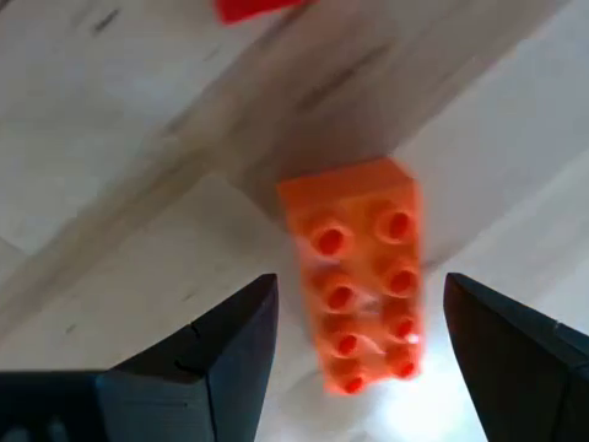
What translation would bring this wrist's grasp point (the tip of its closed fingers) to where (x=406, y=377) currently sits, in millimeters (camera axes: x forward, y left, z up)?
(6, -13, -27)

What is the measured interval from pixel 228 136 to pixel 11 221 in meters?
0.055

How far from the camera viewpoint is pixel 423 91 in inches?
3.92

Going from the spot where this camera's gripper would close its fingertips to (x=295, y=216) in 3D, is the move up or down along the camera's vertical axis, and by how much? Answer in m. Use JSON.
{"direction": "up", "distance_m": 0.020}

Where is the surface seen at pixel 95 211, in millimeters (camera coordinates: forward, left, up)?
(101, 49, 2)

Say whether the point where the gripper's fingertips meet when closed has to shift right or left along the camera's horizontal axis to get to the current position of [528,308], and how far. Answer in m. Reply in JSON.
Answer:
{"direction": "right", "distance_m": 0.029}

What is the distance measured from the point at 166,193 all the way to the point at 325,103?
0.149 feet

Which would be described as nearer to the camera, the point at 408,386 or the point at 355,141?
the point at 355,141

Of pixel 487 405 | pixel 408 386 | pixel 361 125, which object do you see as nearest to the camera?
pixel 487 405

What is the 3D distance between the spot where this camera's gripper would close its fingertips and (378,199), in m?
0.030

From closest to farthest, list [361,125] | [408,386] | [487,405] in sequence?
[487,405]
[361,125]
[408,386]

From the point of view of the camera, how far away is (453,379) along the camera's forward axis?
15.3 cm

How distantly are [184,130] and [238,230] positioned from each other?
0.096 ft

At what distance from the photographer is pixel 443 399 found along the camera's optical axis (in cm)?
15.8

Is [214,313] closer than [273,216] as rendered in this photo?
Yes

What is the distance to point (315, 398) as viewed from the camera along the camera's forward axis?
14.5 centimetres

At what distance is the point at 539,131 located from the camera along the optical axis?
0.110 metres

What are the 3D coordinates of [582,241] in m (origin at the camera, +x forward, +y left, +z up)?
(0.131, -0.101, -0.007)

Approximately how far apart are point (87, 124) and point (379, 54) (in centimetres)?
6.9

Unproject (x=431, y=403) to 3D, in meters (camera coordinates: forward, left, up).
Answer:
(0.158, -0.056, -0.075)

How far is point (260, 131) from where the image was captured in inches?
3.87

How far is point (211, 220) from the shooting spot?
0.107 m

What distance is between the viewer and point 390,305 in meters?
0.103

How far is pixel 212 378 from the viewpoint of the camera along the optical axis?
0.062m

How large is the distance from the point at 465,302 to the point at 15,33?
0.110 metres

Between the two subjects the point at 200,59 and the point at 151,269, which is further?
the point at 151,269
